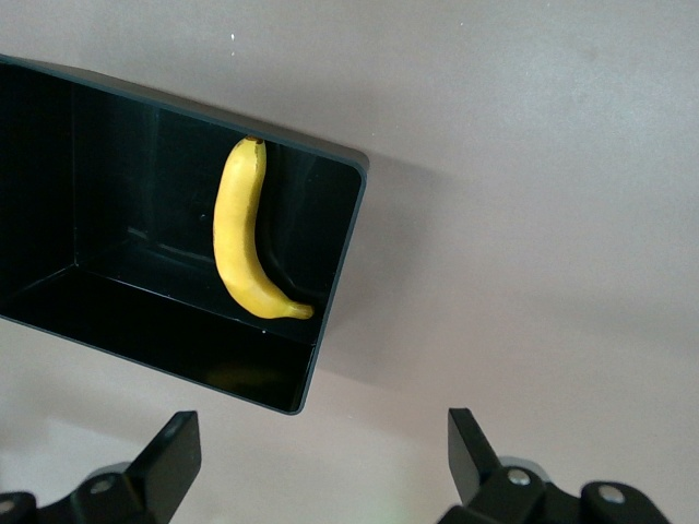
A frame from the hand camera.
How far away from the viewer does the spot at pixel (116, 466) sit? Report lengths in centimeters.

Approximately 60.4cm.

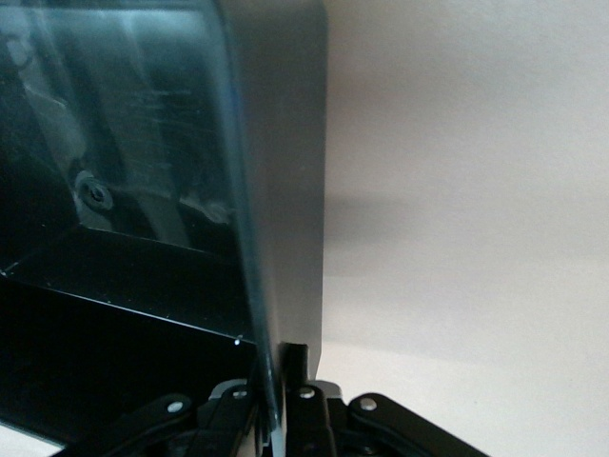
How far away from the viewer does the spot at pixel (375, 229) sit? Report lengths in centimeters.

Approximately 23.1cm.

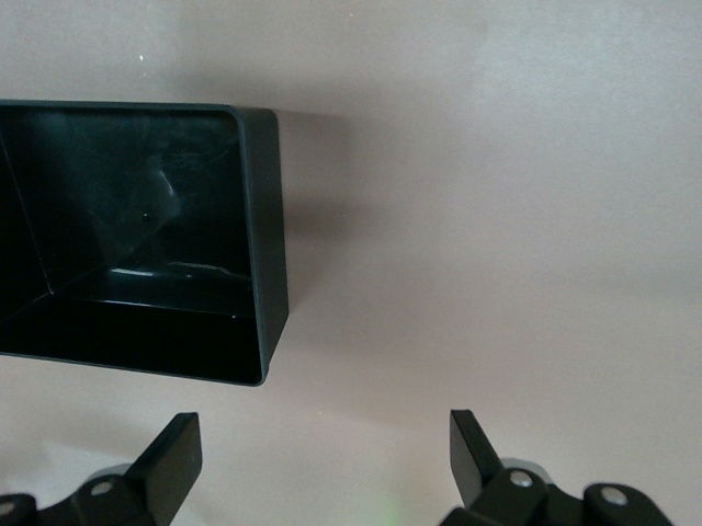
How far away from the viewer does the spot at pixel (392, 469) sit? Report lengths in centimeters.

Approximately 53.3cm.

